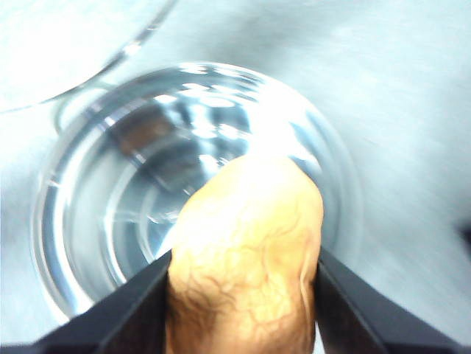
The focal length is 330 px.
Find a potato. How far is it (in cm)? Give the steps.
Pixel: (246, 232)
Opposite edges: (172, 251), (316, 261)
Apparent span = √((316 - 172)² + (261 - 251)²) = 144 px
Actual span ≈ 4.3 cm
Depth = focal length · actual span / apparent span = 330 · 4.3 / 144 = 9.9 cm
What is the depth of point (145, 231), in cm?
35.0
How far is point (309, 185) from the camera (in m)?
0.108
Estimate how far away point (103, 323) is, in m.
0.074
